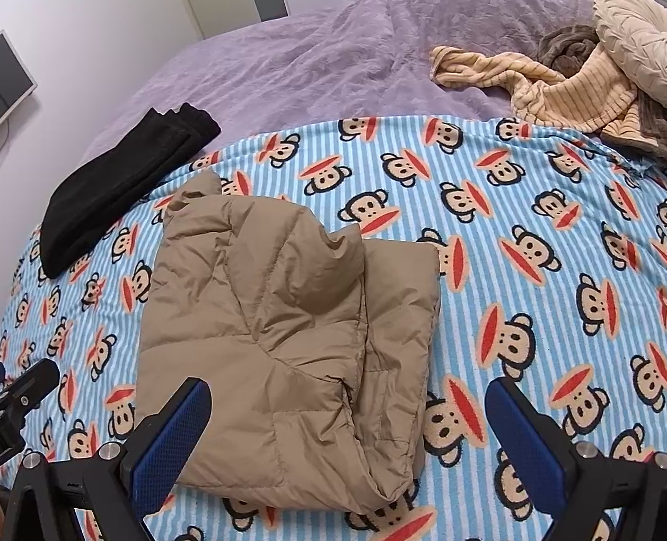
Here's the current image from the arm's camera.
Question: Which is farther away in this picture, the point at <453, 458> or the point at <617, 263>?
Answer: the point at <617, 263>

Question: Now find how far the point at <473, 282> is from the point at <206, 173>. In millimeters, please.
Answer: roughly 365 mm

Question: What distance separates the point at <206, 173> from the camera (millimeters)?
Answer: roughly 398 mm

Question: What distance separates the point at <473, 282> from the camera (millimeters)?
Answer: roughly 357 mm

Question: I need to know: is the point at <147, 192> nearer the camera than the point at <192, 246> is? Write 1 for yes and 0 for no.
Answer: 0

